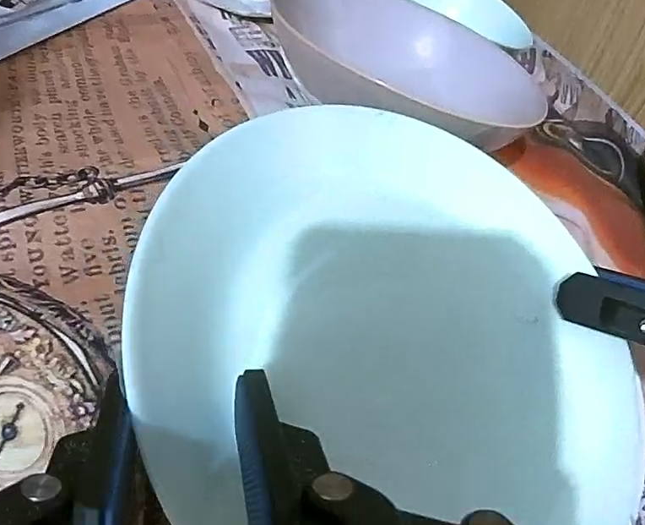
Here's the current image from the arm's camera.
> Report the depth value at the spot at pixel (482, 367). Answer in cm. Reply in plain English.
The range from the camera to the spot at pixel (482, 367) is 17.4 cm.
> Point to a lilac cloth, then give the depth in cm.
This photo doesn't show any lilac cloth.
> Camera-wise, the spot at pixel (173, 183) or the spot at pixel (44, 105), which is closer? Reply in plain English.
The spot at pixel (173, 183) and the spot at pixel (44, 105) differ in depth, and the closer of them is the spot at pixel (173, 183).
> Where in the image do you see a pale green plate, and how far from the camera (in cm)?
(376, 319), 16.9 cm
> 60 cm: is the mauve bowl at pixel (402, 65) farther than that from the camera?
nope
